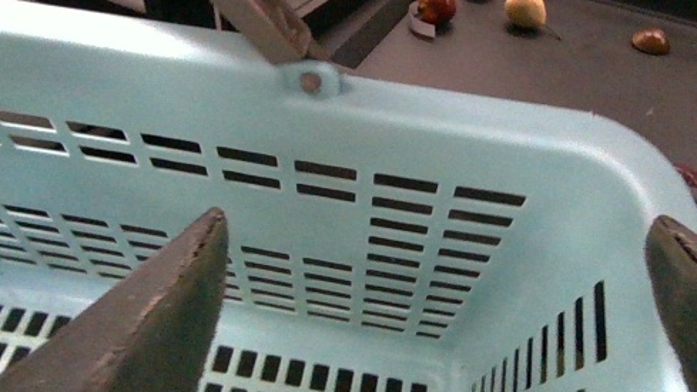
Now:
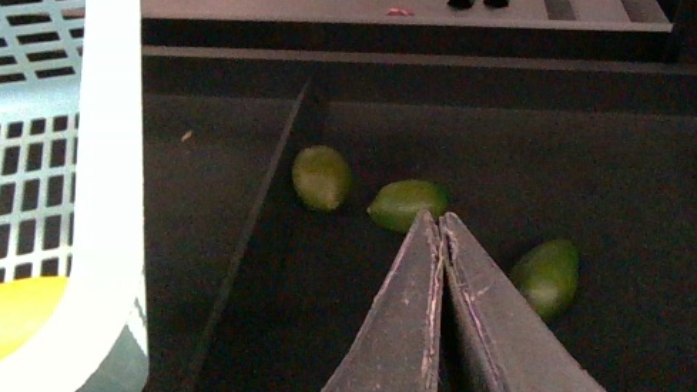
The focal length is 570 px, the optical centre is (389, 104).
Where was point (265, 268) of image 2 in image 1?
out of view
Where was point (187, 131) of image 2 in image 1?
hidden
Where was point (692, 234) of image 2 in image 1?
out of view
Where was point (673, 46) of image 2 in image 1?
out of view
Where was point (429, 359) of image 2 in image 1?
on the gripper
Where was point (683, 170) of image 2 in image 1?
out of view
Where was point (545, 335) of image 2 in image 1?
on the gripper
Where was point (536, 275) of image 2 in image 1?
out of view
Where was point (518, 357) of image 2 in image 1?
on the gripper
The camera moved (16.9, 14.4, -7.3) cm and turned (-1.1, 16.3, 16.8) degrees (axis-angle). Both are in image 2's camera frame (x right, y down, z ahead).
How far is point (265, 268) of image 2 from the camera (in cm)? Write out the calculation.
In image 1: out of view, so can't triangulate
Depth by eye ≈ 56.8 cm
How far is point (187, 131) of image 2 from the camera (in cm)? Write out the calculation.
In image 1: hidden, so can't triangulate
Depth by eye ≈ 77.6 cm
